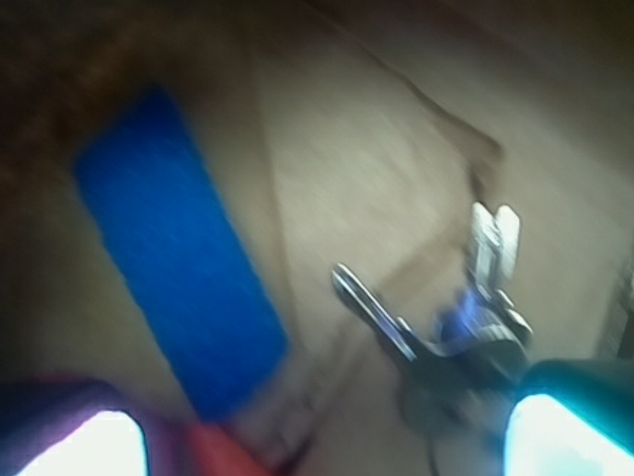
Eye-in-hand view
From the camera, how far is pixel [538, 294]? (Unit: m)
roughly 0.121 metres
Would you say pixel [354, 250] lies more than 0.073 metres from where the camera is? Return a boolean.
true
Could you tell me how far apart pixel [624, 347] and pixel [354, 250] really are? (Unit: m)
roughly 0.073 metres
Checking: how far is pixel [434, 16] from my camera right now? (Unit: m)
roughly 0.123 metres
